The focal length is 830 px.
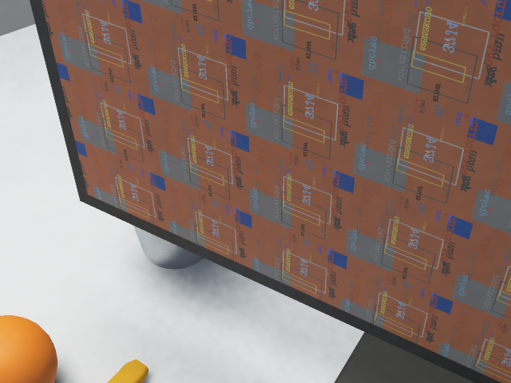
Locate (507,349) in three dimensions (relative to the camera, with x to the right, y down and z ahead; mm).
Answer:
(120, 76, 396)

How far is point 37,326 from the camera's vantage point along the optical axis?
19.95 inches

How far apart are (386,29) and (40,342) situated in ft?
0.974

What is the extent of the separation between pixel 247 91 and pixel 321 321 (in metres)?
0.231

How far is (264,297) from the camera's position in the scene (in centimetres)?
57.3

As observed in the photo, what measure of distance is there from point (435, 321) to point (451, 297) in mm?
24

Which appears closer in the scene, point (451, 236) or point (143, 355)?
point (451, 236)

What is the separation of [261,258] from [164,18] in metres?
0.148

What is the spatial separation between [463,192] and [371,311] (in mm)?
111

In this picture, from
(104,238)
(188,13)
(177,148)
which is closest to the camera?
(188,13)

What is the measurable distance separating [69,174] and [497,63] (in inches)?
17.10

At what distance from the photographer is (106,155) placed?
1.548 ft

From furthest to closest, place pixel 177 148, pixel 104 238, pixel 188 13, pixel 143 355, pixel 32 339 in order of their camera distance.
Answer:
pixel 104 238, pixel 143 355, pixel 32 339, pixel 177 148, pixel 188 13

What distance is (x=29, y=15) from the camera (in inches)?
31.37

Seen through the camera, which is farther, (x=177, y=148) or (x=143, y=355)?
(x=143, y=355)

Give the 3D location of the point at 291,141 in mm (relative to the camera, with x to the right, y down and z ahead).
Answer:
(16, -23, 381)

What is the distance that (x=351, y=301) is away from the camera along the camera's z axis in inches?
17.23

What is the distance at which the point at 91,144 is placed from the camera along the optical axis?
18.59 inches

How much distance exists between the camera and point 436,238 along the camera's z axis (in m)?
0.372

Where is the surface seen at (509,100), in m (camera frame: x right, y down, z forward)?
(0.093, -0.033, 0.304)

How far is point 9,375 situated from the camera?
1.569 feet

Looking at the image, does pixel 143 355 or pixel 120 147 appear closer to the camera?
pixel 120 147

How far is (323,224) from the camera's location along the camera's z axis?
16.07 inches
